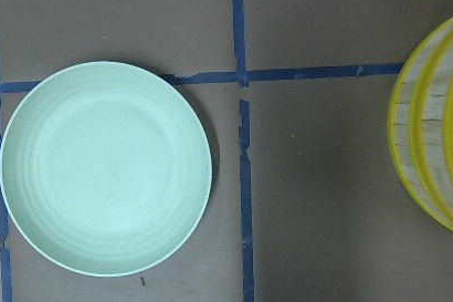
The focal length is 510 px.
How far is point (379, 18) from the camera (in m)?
0.467
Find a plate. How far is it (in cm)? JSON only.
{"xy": [106, 155], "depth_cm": 49.8}
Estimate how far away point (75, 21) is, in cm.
49.5
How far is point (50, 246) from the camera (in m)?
0.496
